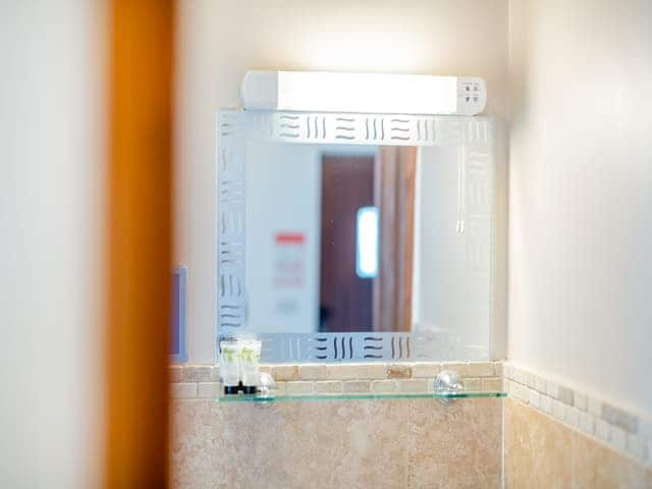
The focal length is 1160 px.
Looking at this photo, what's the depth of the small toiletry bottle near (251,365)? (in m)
The depth of the small toiletry bottle near (251,365) is 1.93 m.
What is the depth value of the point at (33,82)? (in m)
The camera is separated from the point at (33,82) by 1.66 m.
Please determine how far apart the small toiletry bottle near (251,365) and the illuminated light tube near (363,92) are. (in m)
Straight-line distance, the small toiletry bottle near (251,365) to the illuminated light tube near (363,92): 0.51 m.
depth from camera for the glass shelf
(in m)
The distance between the lens and the glass shelf is 1.93 m.
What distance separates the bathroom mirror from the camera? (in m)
The bathroom mirror sits 2.04 m from the camera.
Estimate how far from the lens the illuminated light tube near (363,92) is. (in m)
The z-distance from the camera to the illuminated light tube near (363,92) is 2.01 m.
